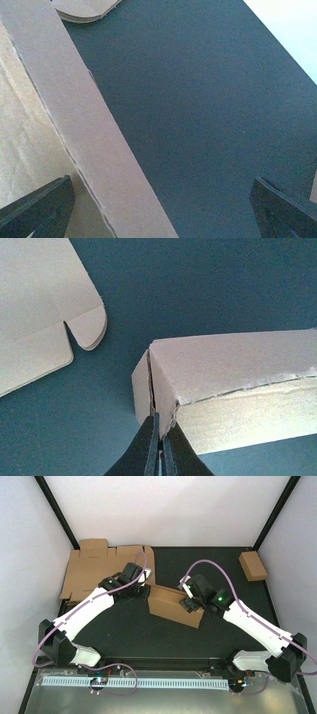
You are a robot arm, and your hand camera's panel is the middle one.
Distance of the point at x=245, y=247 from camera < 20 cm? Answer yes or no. no
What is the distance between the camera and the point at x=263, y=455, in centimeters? 30.7 cm
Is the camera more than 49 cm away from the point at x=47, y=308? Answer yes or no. no
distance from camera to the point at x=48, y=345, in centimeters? 25.9 cm
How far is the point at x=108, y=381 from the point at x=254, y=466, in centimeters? 26.2 cm
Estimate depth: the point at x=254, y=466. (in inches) 11.9 in
